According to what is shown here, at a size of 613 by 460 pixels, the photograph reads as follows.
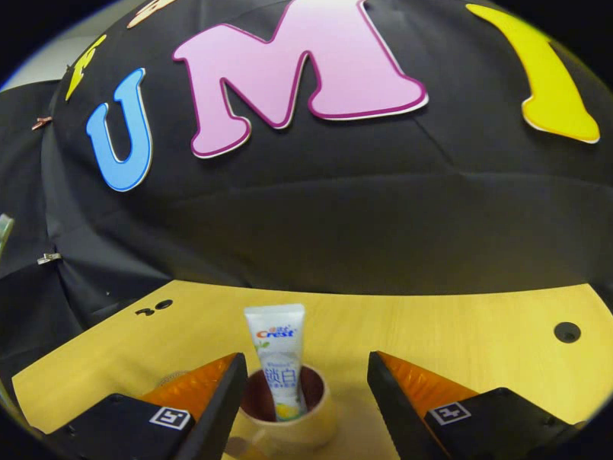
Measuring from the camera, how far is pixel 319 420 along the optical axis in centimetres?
13.3

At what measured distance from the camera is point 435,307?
13.57 inches

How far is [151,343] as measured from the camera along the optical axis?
36.9 cm

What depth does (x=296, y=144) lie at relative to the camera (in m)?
0.321

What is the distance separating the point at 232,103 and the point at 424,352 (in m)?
0.476

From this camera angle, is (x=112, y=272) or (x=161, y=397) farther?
(x=112, y=272)

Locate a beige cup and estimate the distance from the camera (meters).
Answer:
(292,423), 0.121 meters

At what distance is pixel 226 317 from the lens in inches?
17.65

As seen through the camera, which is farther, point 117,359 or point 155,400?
point 117,359

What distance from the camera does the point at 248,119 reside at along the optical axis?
1.048 ft

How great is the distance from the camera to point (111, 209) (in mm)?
585

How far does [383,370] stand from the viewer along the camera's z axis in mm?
107

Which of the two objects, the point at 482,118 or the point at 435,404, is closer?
the point at 435,404

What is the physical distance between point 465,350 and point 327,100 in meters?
0.405

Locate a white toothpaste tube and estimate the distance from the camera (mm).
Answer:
(279, 348), 154 mm

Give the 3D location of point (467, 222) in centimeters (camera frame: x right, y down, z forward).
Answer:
(22.8, -1.6, 29.4)

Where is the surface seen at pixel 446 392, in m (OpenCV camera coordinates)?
(0.064, 0.081, 0.073)

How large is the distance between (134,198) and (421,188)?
0.622m

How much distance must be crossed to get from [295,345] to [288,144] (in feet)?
0.932
